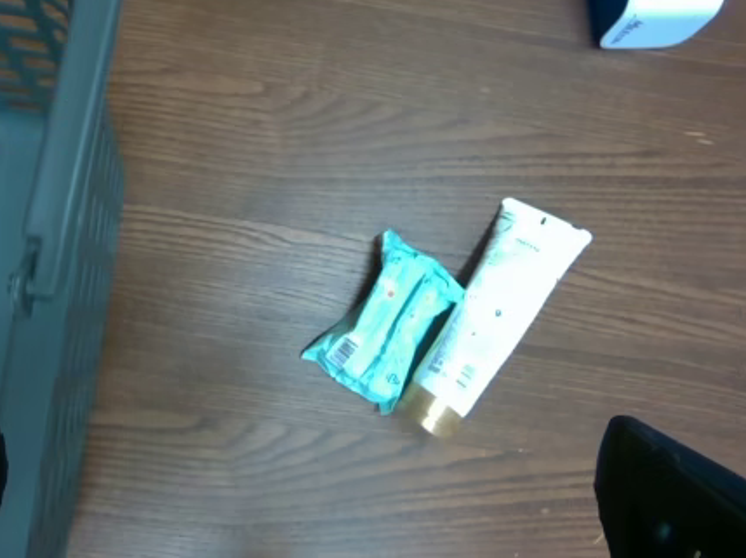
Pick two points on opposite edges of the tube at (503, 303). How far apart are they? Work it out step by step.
Real size ≈ 20.3 cm
Endpoints: (436, 436), (549, 216)
Size in pixels = √((549 − 436)² + (436 − 216)²) = 247 px
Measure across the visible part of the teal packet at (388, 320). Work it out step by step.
Real size ≈ 12.5 cm
Endpoints: (344, 387), (431, 257)
Size in pixels = √((431 − 344)² + (387 − 257)²) = 156 px
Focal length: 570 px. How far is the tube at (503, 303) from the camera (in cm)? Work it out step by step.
Distance from the camera = focal length × real size / size in pixels = 570 × 20.3 / 247 = 46.8 cm
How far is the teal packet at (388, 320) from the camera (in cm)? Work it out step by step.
Distance from the camera = focal length × real size / size in pixels = 570 × 12.5 / 156 = 45.7 cm
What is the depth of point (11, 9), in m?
0.292
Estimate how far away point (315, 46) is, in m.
0.501
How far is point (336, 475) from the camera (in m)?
0.455
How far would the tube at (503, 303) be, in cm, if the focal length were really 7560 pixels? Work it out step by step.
Distance from the camera = focal length × real size / size in pixels = 7560 × 20.3 / 247 = 621.3 cm
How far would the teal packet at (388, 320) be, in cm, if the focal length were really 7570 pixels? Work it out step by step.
Distance from the camera = focal length × real size / size in pixels = 7570 × 12.5 / 156 = 606.6 cm
